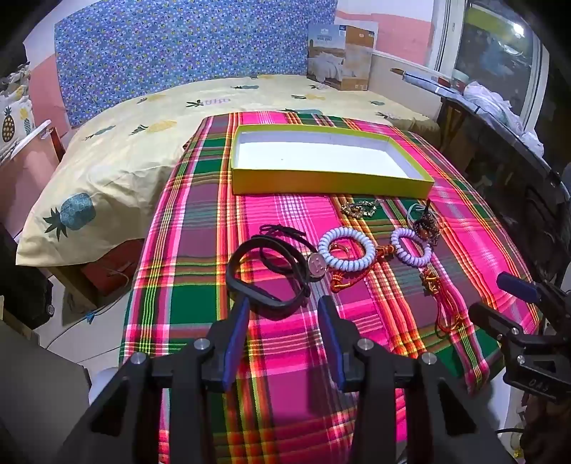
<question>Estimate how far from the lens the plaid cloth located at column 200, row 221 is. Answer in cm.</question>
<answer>21.2 cm</answer>
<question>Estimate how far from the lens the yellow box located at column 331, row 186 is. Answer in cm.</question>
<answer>24.7 cm</answer>
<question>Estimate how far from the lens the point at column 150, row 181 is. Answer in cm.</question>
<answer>43.5 cm</answer>
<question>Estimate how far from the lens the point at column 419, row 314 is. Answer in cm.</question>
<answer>16.1 cm</answer>
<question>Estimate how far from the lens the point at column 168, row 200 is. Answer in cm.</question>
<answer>23.0 cm</answer>
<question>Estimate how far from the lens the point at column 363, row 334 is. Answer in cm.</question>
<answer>15.0 cm</answer>
